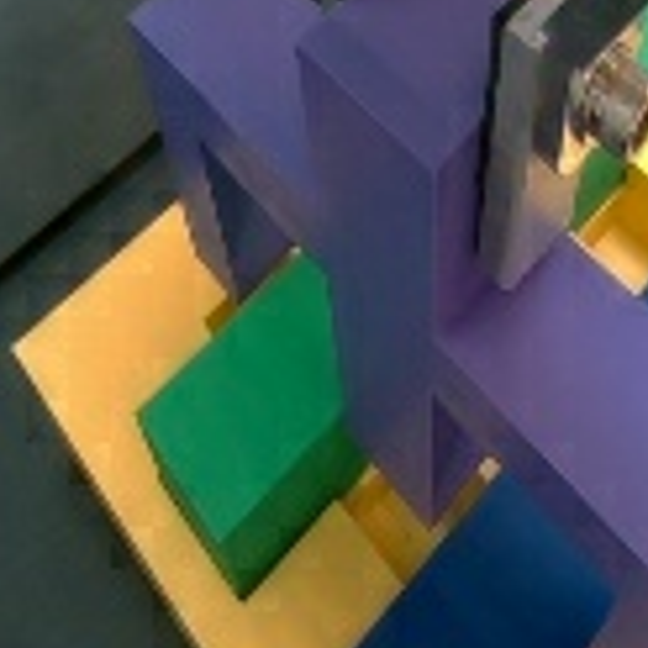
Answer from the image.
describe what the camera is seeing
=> A close, blurry view of a purple frame-like structure over a yellow base with green and blue blocks set in it, and a metal mechanism at the upper right.
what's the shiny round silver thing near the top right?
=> It looks like a cylindrical metal part of some mechanism.
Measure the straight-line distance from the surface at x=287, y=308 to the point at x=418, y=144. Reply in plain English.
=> The distance separating the surface at x=287, y=308 and the point at x=418, y=144 is roughly 111mm.
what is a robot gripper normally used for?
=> grasping and moving objects
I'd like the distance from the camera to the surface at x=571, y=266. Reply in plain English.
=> The surface at x=571, y=266 has a depth from the camera of 149mm.
